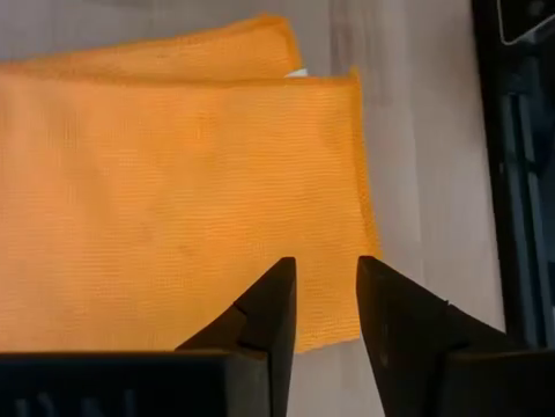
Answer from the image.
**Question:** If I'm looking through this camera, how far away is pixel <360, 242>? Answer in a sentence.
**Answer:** The camera sees pixel <360, 242> at a depth of 19.0 cm.

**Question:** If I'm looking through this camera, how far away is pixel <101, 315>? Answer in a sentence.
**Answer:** The camera sees pixel <101, 315> at a depth of 16.4 cm.

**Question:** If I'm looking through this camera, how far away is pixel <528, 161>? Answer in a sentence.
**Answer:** The camera sees pixel <528, 161> at a depth of 21.6 cm.

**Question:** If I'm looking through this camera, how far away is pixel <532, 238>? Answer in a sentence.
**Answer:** The camera sees pixel <532, 238> at a depth of 20.8 cm.

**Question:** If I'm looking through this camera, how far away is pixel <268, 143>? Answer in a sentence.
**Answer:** The camera sees pixel <268, 143> at a depth of 18.9 cm.

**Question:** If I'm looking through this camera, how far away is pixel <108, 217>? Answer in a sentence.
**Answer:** The camera sees pixel <108, 217> at a depth of 17.1 cm.

